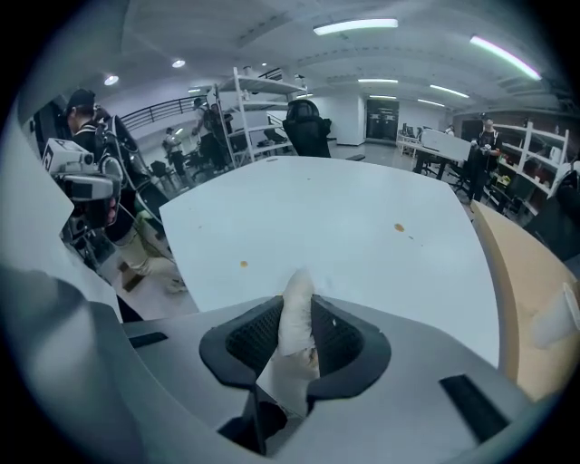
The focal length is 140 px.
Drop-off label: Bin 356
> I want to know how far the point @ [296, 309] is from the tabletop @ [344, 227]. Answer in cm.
13.6 cm
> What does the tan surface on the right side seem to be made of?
Wood, or something wood-like
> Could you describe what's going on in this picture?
A gripper with two dark jaws is holding a pale, elongated object in front of a white table that has a few small brownish spots on it. Behind it is a large indoor workspace with shelves, a dark chair and several people, lit by bright ceiling lights.
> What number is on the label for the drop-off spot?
Bin 356
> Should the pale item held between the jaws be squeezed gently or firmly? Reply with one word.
Gently
